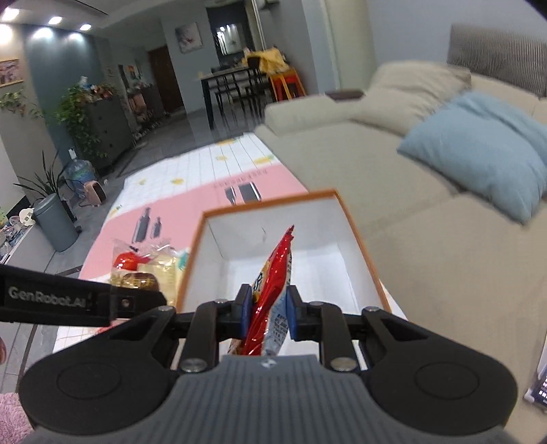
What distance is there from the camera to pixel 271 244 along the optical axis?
1.475 feet

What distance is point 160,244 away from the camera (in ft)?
1.843

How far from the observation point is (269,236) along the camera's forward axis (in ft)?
1.441

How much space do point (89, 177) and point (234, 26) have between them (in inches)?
154.21

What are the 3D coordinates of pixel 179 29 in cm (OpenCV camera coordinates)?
(-174.2, -383.9, 352.3)

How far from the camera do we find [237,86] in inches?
137.82

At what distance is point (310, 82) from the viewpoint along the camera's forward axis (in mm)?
2439

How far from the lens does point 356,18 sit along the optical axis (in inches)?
75.31

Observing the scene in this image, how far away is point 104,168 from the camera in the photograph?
2651mm

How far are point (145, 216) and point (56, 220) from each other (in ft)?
4.568

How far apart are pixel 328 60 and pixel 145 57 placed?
4516mm

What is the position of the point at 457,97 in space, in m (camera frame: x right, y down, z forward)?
(0.624, -0.445, 0.597)

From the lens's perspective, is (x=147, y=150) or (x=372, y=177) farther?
(x=147, y=150)

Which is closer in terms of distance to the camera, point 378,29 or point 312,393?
point 312,393

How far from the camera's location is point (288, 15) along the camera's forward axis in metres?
2.186

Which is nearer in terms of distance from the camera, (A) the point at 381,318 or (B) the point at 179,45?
(A) the point at 381,318

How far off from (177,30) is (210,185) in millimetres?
4878

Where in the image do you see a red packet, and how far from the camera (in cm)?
[274, 273], 13.8 cm
